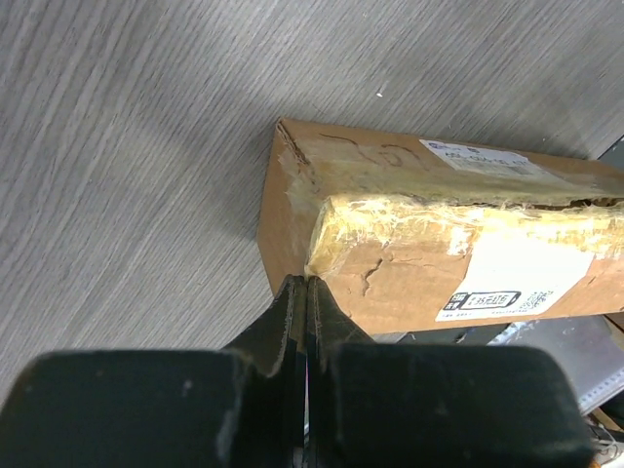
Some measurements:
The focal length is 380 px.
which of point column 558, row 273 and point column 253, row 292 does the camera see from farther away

I'd go with point column 253, row 292.

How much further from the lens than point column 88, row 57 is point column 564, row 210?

About 0.8 inches further away.

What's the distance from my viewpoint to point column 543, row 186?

Approximately 6.9 inches.

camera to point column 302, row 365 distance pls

Close to 3.3 inches.

